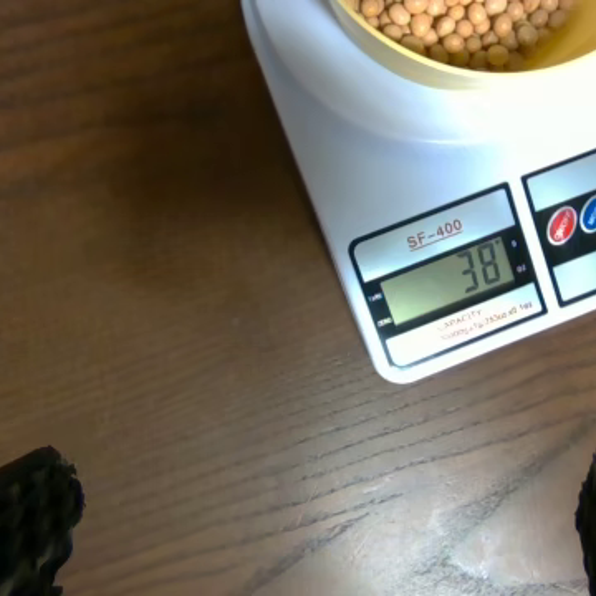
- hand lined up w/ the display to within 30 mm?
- no
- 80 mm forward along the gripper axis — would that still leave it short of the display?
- yes
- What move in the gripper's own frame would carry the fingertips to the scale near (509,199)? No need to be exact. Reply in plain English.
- Estimate: 68 mm to the right, 15 mm up and 135 mm forward.
